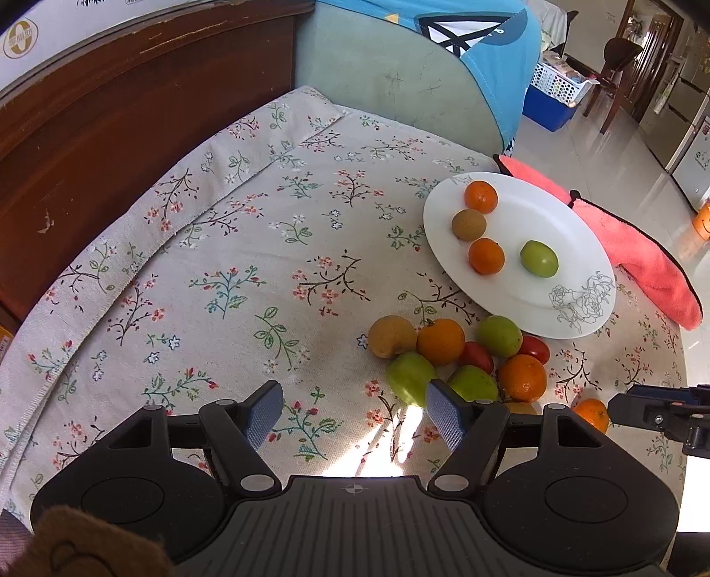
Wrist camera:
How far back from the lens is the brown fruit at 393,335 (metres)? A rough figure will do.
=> Roughly 0.20 metres
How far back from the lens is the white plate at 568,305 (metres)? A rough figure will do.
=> Roughly 0.25 metres
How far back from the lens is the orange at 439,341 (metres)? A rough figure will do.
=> Roughly 0.20 metres
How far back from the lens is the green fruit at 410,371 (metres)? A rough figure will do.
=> Roughly 0.18 metres
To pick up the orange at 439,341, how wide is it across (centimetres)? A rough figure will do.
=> Roughly 3 centimetres
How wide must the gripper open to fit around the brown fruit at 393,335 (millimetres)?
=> Roughly 30 millimetres
